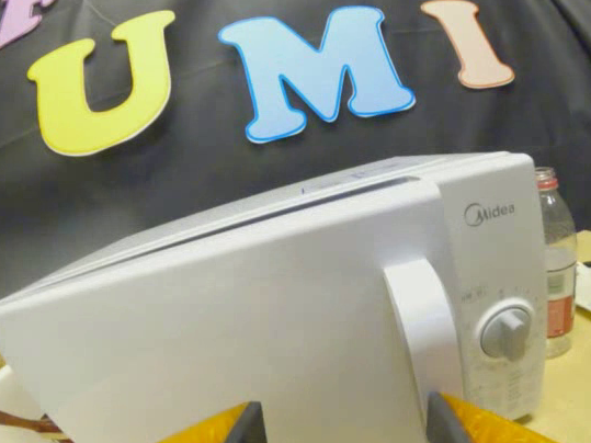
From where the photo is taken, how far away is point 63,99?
576 mm

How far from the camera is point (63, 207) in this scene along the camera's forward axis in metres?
0.579

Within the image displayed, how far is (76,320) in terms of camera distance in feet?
0.572

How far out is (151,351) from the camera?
0.172m

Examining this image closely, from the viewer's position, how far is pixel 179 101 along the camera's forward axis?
2.075ft

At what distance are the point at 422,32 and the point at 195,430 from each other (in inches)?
35.55

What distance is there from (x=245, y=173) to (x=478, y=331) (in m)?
0.545

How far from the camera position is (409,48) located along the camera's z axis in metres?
0.685

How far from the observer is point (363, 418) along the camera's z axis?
0.556 ft

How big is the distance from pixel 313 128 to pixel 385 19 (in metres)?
0.373

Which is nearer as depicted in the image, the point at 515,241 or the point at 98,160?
the point at 515,241

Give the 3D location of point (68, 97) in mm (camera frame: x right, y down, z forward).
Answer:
(-482, -303, 579)

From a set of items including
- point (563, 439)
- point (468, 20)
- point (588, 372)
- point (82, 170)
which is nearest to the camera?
point (563, 439)

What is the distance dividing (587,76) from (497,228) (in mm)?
965

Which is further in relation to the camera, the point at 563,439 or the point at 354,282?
the point at 563,439

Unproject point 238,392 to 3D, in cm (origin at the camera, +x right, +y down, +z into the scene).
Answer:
(-3.4, 10.6, 17.2)

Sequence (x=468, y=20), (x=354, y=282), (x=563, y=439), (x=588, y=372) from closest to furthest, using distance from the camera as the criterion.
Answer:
(x=354, y=282), (x=563, y=439), (x=588, y=372), (x=468, y=20)

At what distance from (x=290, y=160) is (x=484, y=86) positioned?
52.1cm

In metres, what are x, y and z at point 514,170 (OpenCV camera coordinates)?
(0.126, -0.037, 0.174)

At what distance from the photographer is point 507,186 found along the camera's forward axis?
6.91 inches

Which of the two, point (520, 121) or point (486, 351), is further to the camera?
point (520, 121)

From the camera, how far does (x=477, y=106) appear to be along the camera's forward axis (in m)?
0.706

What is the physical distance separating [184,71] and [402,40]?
1.590 ft
